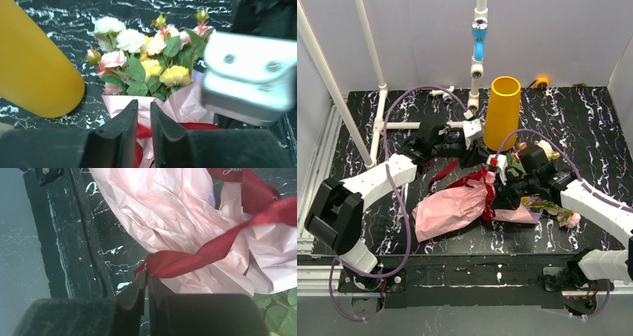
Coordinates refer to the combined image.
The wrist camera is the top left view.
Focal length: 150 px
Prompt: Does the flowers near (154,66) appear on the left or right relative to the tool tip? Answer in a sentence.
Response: The side of the gripper that the flowers near (154,66) is on is the right.

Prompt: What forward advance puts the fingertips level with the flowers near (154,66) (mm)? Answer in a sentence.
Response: The along-axis distance from the fingertips to the flowers near (154,66) works out to 143 mm.

